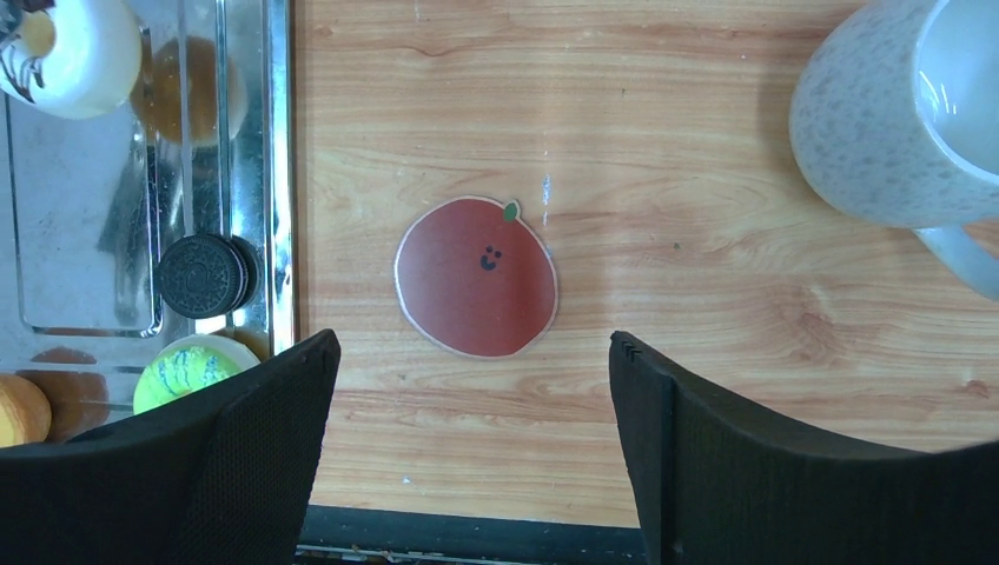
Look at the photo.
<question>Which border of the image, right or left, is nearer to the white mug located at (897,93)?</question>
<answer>right</answer>
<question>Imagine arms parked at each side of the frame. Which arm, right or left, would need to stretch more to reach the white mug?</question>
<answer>left</answer>
